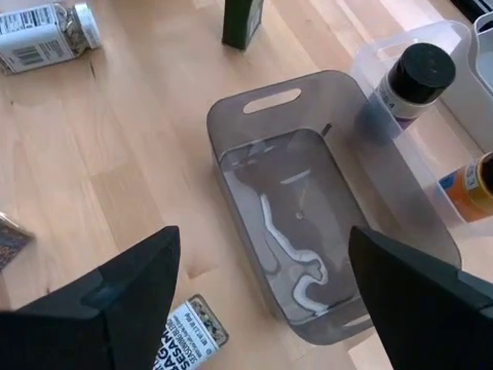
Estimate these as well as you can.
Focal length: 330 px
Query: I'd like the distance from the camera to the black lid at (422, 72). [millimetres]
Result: 256 mm from the camera.
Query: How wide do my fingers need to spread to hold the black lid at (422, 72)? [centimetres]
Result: The black lid at (422, 72): about 4.7 cm.
